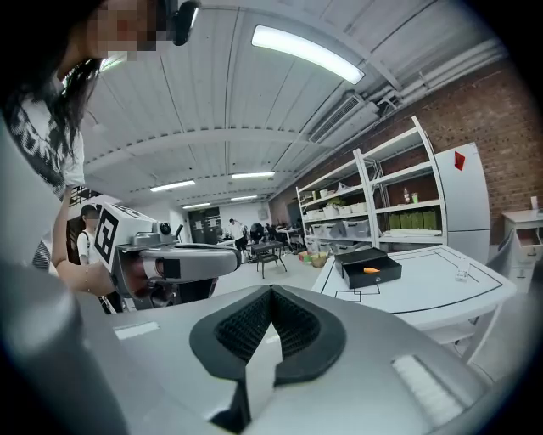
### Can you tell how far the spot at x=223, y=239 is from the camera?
4.82 meters

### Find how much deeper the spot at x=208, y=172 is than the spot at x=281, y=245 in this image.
0.74 meters

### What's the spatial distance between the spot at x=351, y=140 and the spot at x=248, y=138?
2.12 meters

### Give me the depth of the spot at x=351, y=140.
2.18 meters

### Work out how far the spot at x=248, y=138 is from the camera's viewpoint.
2.13 meters

